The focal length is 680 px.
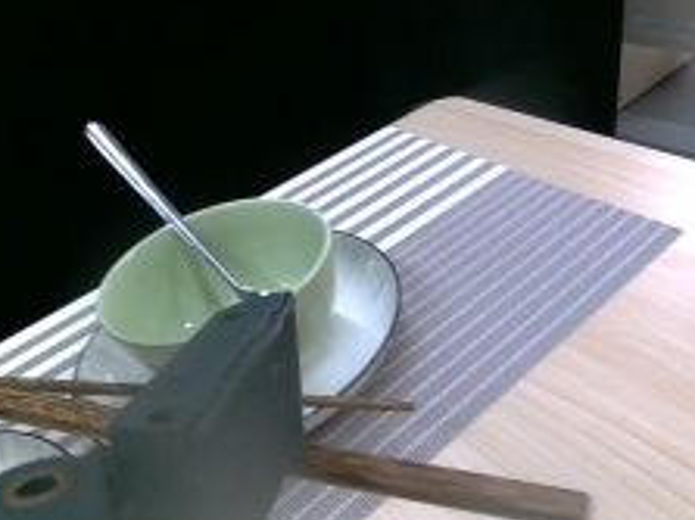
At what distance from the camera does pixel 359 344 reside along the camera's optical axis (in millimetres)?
387

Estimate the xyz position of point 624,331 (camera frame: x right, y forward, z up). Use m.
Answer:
(0.148, 0.343, -0.038)

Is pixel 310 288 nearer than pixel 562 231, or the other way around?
pixel 310 288

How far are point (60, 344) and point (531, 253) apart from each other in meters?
0.313

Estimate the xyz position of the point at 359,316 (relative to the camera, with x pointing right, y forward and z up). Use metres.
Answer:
(0.009, 0.401, -0.033)

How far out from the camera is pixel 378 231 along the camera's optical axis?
0.485 m

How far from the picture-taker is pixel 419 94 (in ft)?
4.354

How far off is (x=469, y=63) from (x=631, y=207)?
96.5 centimetres

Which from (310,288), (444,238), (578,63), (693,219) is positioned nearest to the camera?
(310,288)

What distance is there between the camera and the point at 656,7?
1553 mm

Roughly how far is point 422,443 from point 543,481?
6.3cm

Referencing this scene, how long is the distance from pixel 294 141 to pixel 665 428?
1.047 m

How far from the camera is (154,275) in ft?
1.322

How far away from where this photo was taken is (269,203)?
39.9 cm

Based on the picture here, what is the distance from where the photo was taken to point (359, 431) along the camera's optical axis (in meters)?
0.341

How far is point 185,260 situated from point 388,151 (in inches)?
9.06

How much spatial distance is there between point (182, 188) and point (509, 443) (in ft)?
3.216

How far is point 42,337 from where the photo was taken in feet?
1.603

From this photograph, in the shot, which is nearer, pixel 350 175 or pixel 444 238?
pixel 444 238

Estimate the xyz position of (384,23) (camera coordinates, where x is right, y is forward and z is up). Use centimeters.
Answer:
(7.1, 123.3, 42.3)

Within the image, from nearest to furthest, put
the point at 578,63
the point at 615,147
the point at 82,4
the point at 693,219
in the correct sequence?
1. the point at 693,219
2. the point at 615,147
3. the point at 82,4
4. the point at 578,63

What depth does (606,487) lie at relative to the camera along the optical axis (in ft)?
0.900

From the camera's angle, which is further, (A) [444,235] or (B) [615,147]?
(B) [615,147]
